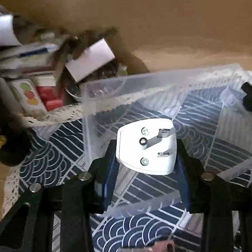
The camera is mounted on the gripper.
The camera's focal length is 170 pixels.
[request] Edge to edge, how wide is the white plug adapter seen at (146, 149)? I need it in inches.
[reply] roughly 1.5in
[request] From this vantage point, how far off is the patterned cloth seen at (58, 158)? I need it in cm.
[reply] roughly 19.3cm
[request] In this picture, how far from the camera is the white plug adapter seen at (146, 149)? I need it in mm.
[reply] roughly 103mm
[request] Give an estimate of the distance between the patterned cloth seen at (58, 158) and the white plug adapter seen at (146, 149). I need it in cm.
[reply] roughly 15.4cm
